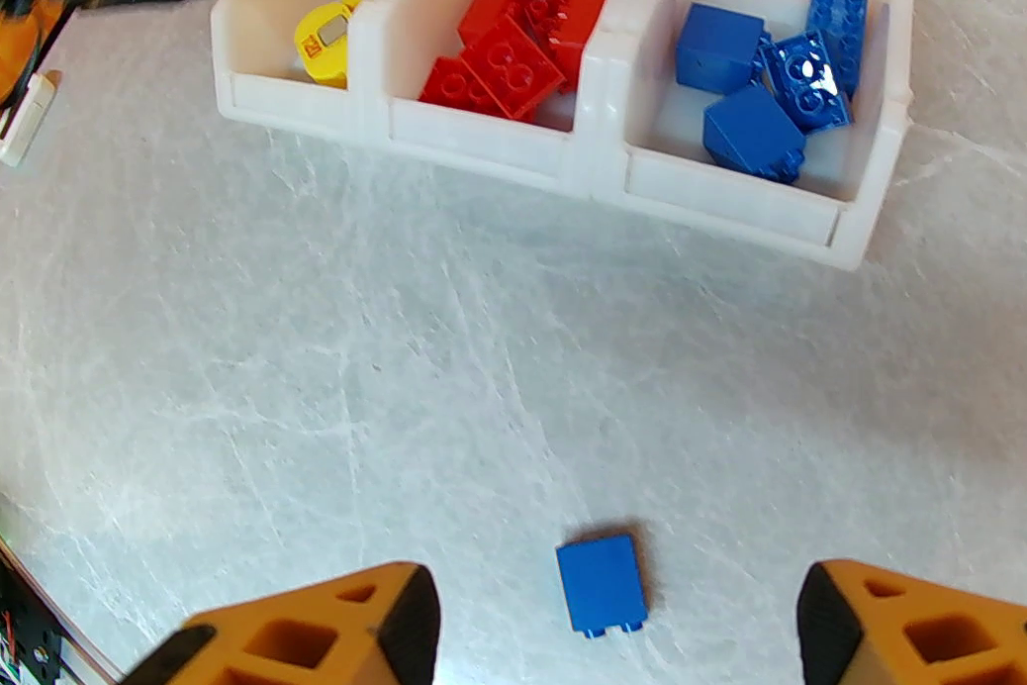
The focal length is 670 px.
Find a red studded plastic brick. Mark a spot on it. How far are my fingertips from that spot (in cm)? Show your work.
Where the fingertips would meet: at (616, 576), depth ~ 9.0 cm
Red studded plastic brick: at (505, 59), depth ~ 31.2 cm
Forward = object depth - fingertip depth = 31.2 - 9.0 = 22.2 cm
Right of the fingertips ~ -4.9 cm
Down from the fingertips ~ -13.9 cm
Straight-line distance = sqrt(forward**2 + right**2 + down**2) = sqrt(22.2**2 + (-4.9)**2 + (-13.9)**2) = 26.6 cm
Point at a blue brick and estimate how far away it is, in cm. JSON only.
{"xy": [602, 581], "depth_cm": 24.5}
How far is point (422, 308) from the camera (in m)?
0.315
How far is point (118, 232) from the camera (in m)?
0.363
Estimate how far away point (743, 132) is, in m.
0.290
